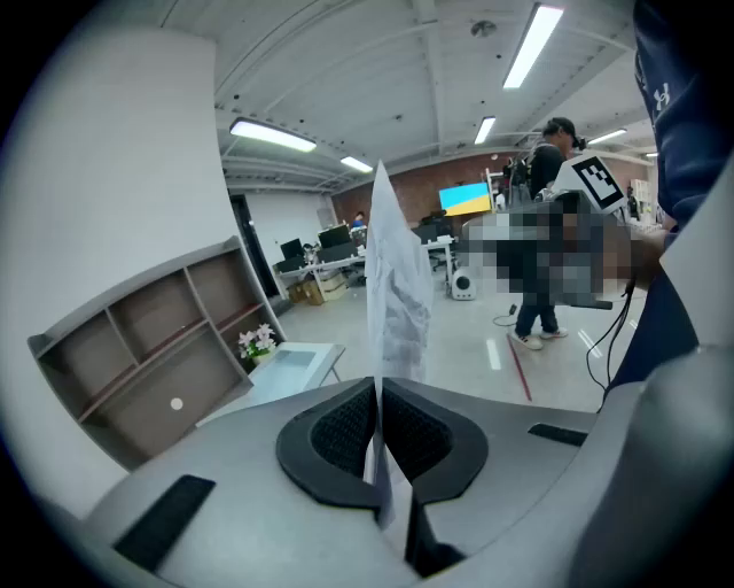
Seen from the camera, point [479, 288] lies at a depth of 231 centimeters.
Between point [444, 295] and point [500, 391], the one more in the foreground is point [500, 391].
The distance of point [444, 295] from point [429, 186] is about 359 centimeters.
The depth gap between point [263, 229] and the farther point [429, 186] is 81 centimeters.
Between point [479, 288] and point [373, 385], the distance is 271 centimeters.
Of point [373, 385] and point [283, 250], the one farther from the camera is point [283, 250].
